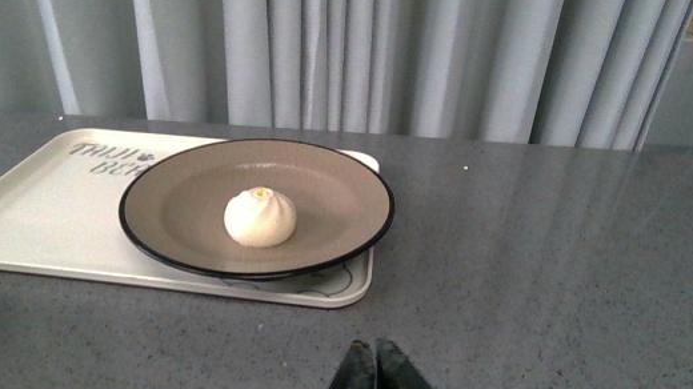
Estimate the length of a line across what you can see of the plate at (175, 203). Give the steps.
True size ≈ 21.9 cm
Edges: (119, 209), (393, 209)
Size in the image = 393 − 119 = 274 px
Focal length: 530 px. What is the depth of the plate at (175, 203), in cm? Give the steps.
Distance from the camera = focal length × true size / size in the image = 530 × 21.9 / 274 = 42.4 cm
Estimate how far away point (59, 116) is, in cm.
73.2
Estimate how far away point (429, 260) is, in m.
0.46
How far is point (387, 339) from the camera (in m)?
0.38
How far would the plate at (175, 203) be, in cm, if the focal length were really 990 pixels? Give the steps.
Distance from the camera = focal length × true size / size in the image = 990 × 21.9 / 274 = 79.1 cm
